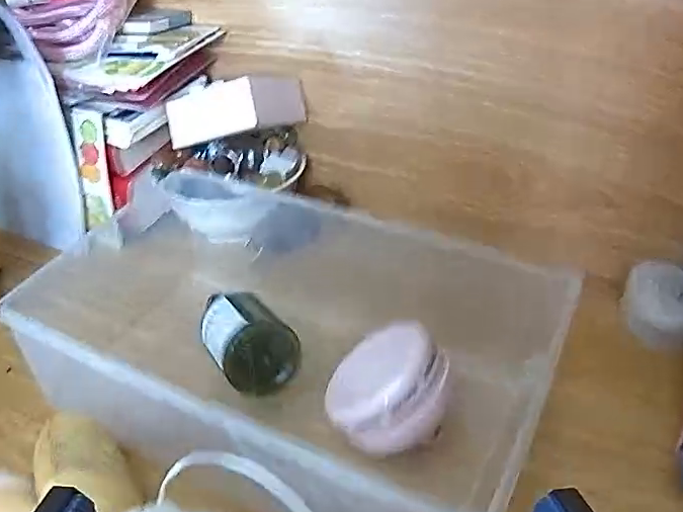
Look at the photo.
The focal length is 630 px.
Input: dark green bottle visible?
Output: yep
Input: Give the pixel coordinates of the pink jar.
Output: 388,388
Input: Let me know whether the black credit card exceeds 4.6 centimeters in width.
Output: not in this picture
